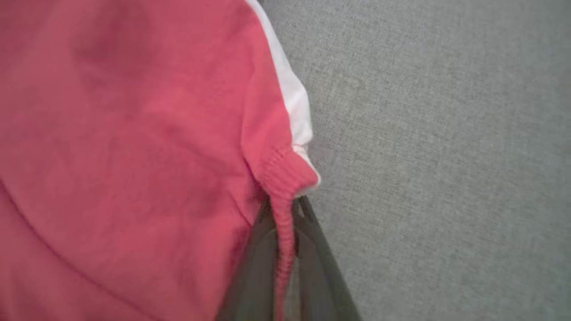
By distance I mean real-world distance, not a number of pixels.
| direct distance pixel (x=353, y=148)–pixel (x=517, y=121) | 8.3 centimeters |
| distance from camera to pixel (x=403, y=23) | 10.9 centimeters |
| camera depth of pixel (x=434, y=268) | 9.1 centimeters |
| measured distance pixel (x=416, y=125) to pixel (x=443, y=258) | 6.0 centimeters |
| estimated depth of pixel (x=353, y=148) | 9.8 centimeters |
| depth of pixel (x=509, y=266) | 9.0 centimeters |
